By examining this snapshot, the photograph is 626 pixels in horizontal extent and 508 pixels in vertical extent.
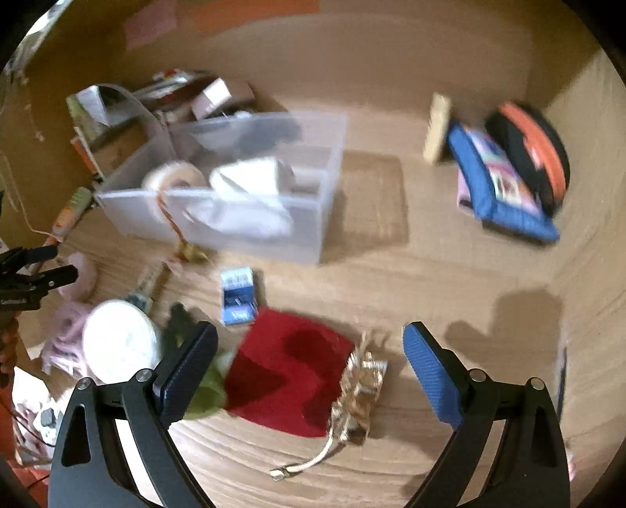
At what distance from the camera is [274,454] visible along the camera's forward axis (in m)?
0.11

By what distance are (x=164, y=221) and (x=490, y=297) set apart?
30.7 centimetres

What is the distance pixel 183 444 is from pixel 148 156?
320 millimetres

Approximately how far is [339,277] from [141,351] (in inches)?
6.33

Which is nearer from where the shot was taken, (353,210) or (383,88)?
(353,210)

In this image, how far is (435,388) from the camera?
72 millimetres

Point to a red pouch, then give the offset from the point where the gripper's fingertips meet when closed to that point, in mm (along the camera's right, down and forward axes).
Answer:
(289,383), offset (-13, 38, 3)

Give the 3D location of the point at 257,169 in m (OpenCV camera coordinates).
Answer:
(-0.045, -0.079, 0.197)

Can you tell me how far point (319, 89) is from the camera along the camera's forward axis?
296 millimetres

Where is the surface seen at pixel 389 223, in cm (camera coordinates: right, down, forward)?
(7.8, -3.7, 22.7)

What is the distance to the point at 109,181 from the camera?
0.636 ft

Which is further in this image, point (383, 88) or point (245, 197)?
point (383, 88)

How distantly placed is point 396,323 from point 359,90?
0.32 meters

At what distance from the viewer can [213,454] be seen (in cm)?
11.1

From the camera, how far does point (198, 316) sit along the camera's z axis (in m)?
0.18

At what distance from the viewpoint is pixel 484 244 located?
0.20 m

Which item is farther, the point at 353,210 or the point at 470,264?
the point at 353,210

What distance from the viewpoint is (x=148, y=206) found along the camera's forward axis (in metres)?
0.18
